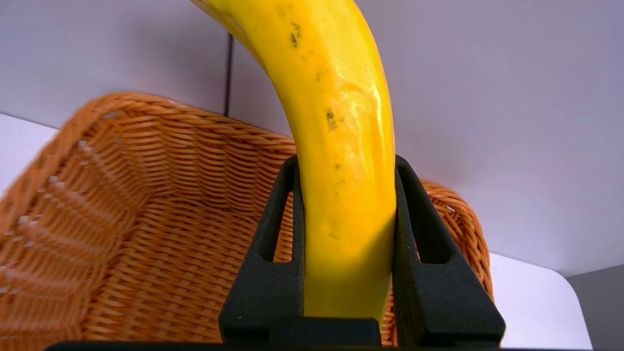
The point at (359, 115) vs the point at (390, 16), which is nearer the lens? Answer: the point at (359, 115)
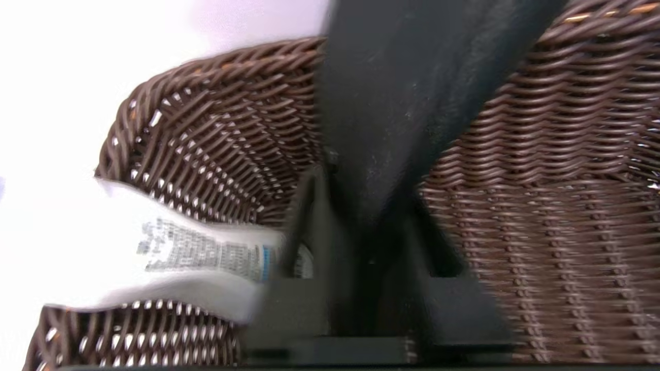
The white-labelled bottle near (170, 257) vs the point at (241, 305), which is nearer the lens? Answer: the white-labelled bottle near (170, 257)
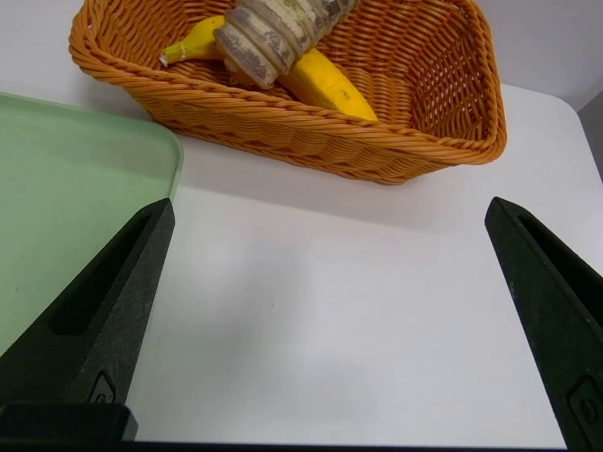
The point at (200, 350) vs the point at (245, 58), which is nearer the lens? Answer: the point at (200, 350)
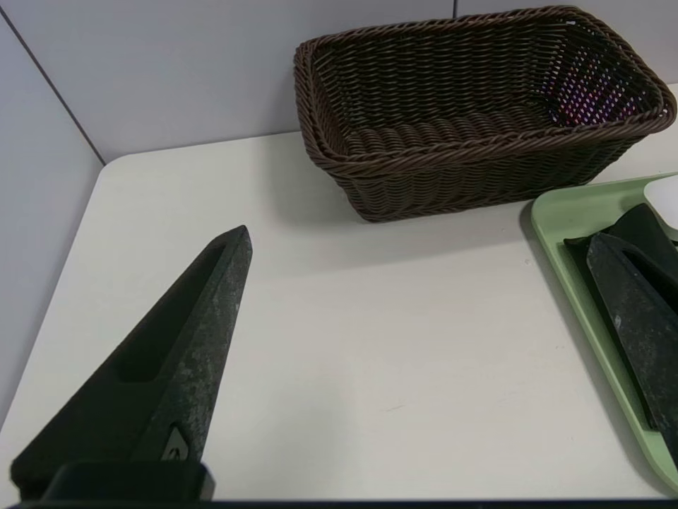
The point at (667, 78) vs the bench near (390, 353), which is nearer the lens? Answer: the bench near (390, 353)
